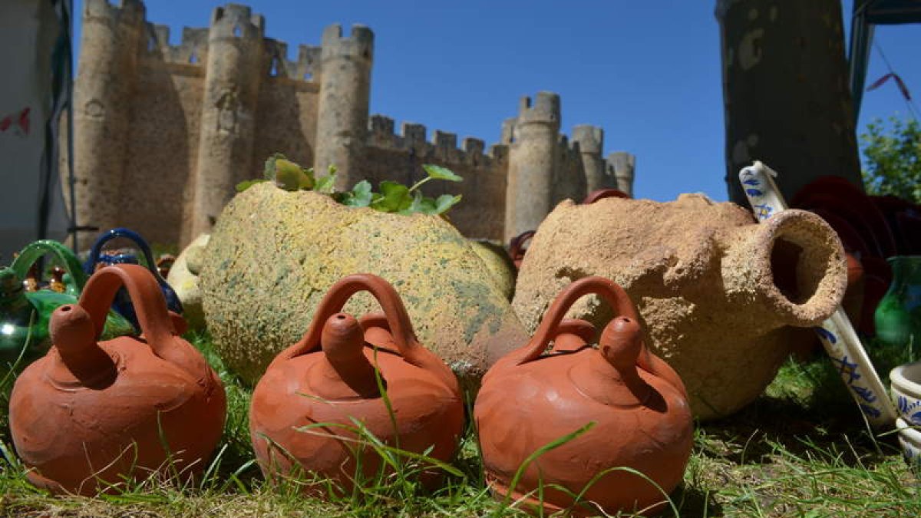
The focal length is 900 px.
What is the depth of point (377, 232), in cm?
106.8
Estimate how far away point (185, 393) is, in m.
0.77
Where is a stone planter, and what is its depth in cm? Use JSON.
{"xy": [694, 283], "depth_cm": 93.4}
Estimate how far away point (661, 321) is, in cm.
96.2
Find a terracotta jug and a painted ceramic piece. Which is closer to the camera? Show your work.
Terracotta jug: pixel (582, 400), depth ≈ 72.0 cm
Painted ceramic piece: pixel (838, 321), depth ≈ 94.7 cm
Comparison: 72.0 < 94.7
Closer to the camera: terracotta jug
